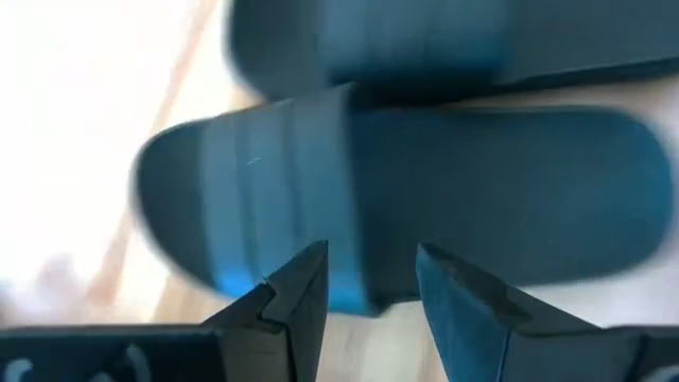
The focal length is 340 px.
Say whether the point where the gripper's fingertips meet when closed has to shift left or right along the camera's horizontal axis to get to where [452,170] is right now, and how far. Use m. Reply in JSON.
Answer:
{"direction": "right", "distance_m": 0.038}

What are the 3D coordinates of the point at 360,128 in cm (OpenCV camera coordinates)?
(0.7, -2.6, 13.5)

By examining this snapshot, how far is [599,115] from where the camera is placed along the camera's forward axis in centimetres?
15.5

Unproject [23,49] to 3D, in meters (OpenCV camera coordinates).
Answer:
(-0.193, -0.088, 0.206)

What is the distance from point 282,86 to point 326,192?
0.208 feet

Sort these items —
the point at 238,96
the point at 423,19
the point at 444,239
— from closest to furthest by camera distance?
the point at 423,19 → the point at 444,239 → the point at 238,96

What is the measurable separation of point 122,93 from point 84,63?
3.1 cm

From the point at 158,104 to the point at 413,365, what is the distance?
205mm

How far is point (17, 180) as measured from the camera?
0.210 metres

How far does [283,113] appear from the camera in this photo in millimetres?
137

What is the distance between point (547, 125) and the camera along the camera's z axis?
0.510 feet

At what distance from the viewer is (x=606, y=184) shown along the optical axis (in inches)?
5.99

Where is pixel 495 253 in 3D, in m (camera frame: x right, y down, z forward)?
(0.068, 0.026, 0.153)

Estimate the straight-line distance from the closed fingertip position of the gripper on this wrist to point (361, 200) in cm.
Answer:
3.1

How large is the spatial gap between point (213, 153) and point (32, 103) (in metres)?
0.152

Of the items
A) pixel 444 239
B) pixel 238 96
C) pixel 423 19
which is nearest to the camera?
pixel 423 19

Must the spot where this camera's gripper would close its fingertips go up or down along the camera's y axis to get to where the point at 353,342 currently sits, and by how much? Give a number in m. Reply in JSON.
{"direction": "down", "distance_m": 0.062}

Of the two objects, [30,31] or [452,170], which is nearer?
[452,170]

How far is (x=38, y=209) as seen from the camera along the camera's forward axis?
0.686ft

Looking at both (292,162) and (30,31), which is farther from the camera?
(30,31)

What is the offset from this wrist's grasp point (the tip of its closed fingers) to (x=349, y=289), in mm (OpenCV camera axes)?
(-7, 19, 27)

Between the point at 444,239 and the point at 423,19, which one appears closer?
the point at 423,19

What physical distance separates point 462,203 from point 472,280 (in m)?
0.080

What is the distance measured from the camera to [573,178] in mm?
153

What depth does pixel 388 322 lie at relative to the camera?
18.7cm

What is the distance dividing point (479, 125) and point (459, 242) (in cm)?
5.3

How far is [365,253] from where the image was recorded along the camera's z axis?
0.444ft
